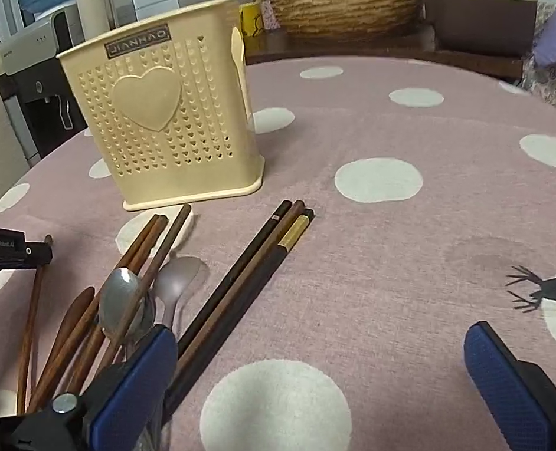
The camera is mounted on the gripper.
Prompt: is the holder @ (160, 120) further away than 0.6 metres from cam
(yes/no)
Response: no

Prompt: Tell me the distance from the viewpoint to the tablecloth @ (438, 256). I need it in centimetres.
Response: 20.8 centimetres

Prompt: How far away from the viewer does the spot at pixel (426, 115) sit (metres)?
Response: 0.365 metres

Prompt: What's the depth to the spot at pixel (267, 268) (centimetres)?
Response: 22.4 centimetres

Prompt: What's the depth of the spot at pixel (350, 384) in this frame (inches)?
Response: 6.2 inches

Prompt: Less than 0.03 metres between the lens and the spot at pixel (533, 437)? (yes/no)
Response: no

